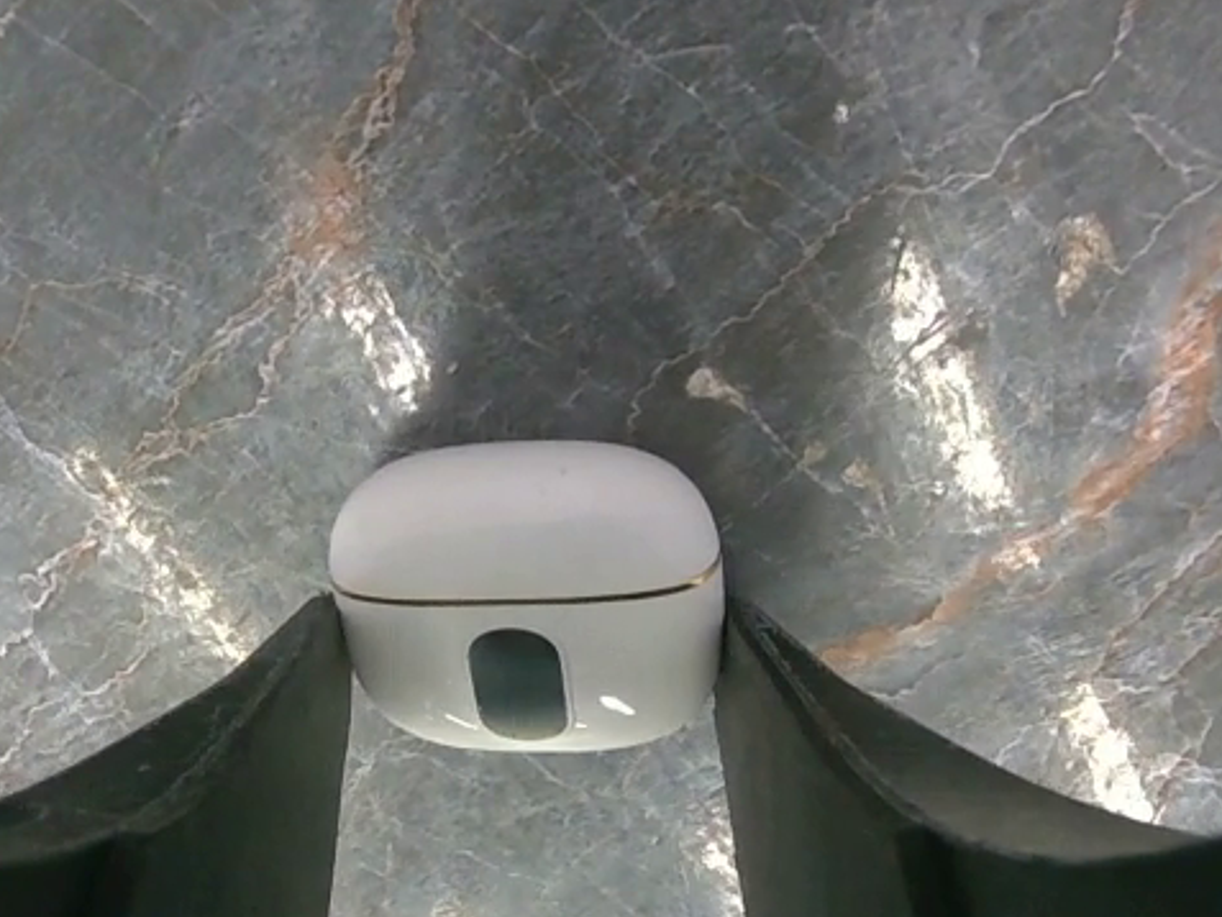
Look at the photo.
Grasp planning: width of the white charging case? Use cm. Return JSON. Answer: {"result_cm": 5.2}
